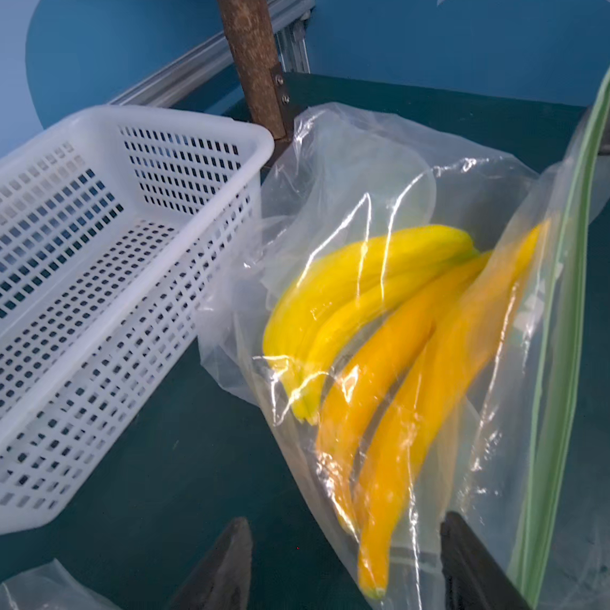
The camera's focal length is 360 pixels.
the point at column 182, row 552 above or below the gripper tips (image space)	below
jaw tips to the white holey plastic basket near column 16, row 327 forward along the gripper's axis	23.7 centimetres
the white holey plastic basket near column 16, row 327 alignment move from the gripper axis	31.6 centimetres to the left; 8.6 centimetres down
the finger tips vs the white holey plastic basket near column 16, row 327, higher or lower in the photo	lower
